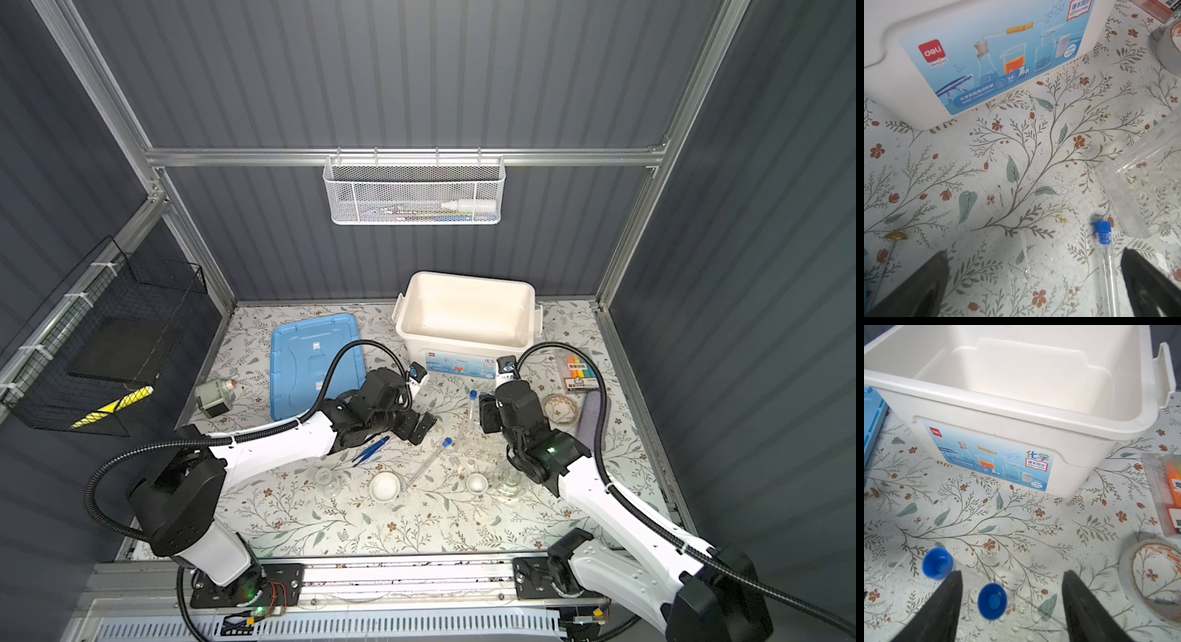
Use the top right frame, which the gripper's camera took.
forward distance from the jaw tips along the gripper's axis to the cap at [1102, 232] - 0.07 m
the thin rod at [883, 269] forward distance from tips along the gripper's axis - 0.05 m
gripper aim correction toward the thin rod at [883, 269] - 0.15 m left and 0.08 m down
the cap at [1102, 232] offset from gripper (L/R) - 0.07 m right
